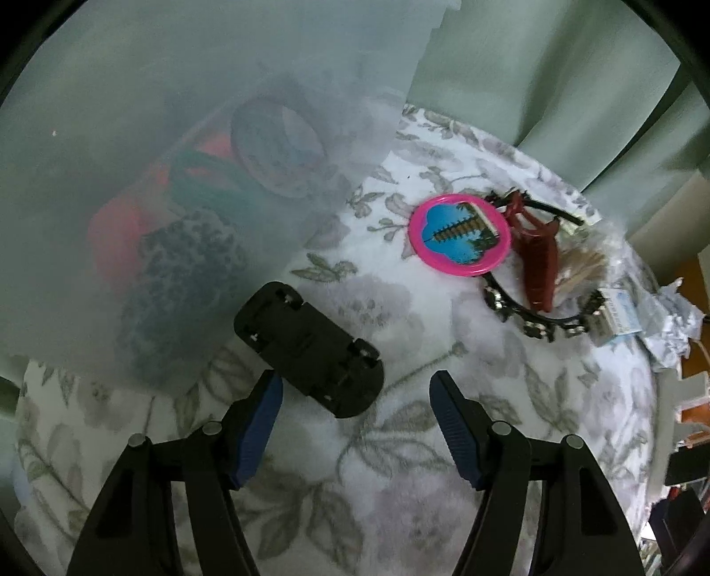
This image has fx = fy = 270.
Pick the farther one: the spot at (310, 493) or the black headband at (538, 325). Answer: The black headband at (538, 325)
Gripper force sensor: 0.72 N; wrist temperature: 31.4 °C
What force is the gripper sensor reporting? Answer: The gripper force sensor reads 0.72 N.
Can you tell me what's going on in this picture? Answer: A robot's two gripper fingers reach over a surface covered in a floral cloth, with a black plastic object lying just ahead of them. A cloudy see-through container holding colourful things fills the upper left, and a cluster of small items sits to the right. A pale curtain hangs behind.
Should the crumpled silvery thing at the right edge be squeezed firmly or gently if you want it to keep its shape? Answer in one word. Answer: Gently
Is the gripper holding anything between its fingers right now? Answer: No, the space between the fingertips is empty.
Tell me the distance between the camera and the translucent bin at (146, 185). Answer: 4.5 cm
